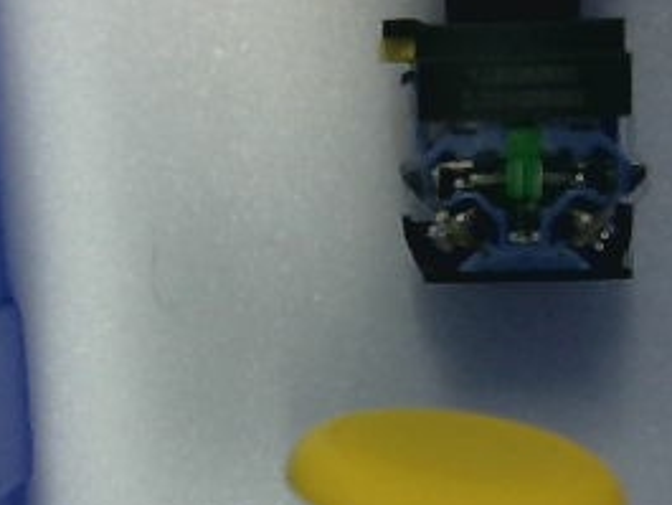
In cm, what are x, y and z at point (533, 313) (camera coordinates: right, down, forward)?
(3.6, 1.1, 21.2)

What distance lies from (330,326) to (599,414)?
0.051m

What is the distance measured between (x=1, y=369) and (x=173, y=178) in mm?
45

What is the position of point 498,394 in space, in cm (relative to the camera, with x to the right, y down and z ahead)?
(2.9, 2.6, 21.3)

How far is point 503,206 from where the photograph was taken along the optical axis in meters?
0.182

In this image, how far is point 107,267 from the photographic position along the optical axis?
0.214 metres

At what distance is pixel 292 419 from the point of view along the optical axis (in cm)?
21.5

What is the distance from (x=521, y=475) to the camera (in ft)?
0.486

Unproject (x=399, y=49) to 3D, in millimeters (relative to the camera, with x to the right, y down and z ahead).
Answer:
(10, -32, 184)

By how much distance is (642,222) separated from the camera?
209 mm

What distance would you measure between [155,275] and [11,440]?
0.039m

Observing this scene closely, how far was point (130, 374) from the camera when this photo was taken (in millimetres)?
215

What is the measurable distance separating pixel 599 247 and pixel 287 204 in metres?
0.058

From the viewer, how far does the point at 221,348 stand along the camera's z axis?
0.704 feet

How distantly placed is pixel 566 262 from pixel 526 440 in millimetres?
35

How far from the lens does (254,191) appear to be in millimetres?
212

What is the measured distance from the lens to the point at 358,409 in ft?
0.704

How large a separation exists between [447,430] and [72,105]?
9.6cm
